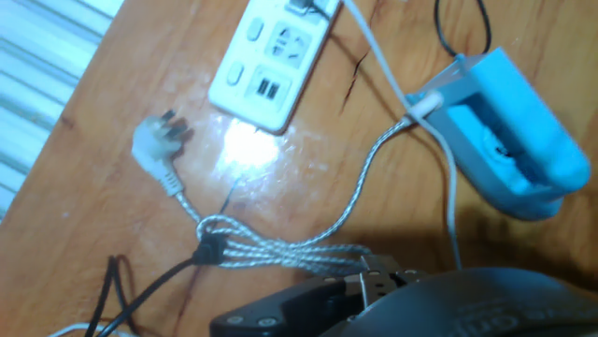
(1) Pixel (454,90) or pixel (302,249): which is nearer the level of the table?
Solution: pixel (302,249)
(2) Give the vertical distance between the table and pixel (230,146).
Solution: approx. 0.0 cm
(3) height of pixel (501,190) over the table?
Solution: approx. 3.4 cm
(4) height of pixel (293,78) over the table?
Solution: approx. 3.1 cm
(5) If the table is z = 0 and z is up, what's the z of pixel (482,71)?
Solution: approx. 9.1 cm
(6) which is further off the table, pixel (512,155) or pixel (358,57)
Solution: pixel (512,155)
